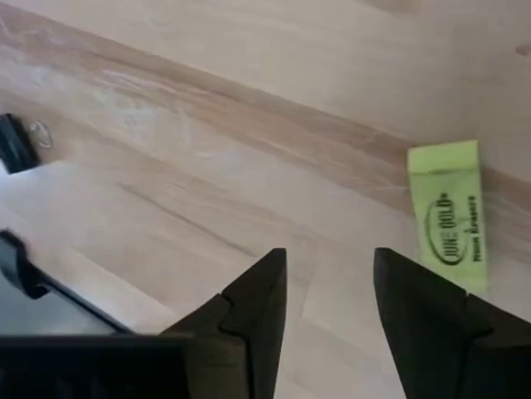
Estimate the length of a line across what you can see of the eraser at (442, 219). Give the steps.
Physical size ≈ 2.0 cm
Edge pixels: (417, 222), (483, 216)
Size in pixels = √((483 − 417)² + (222 − 216)²) = 66 px
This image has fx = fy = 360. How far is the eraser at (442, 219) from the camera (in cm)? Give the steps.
Depth = focal length × physical size / size in pixels = 360 × 2.0 / 66 = 10.9 cm
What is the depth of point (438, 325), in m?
0.065
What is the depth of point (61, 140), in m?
0.200
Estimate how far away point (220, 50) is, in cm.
13.0
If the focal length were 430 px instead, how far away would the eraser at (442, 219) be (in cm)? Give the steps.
Depth = focal length × physical size / size in pixels = 430 × 2.0 / 66 = 13.0 cm
